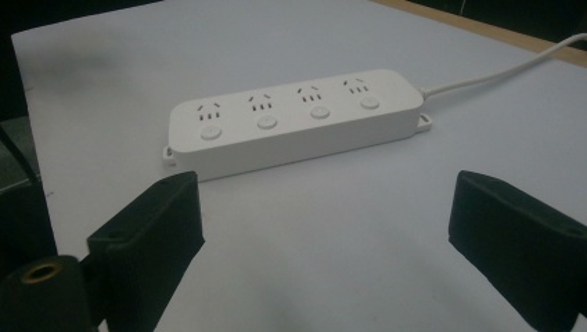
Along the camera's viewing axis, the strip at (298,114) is 23.2 cm out.
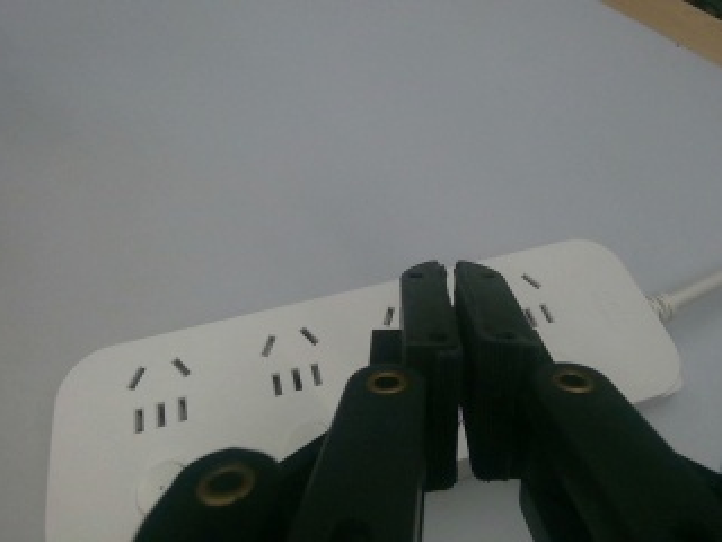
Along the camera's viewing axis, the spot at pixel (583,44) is 31.4 cm out.
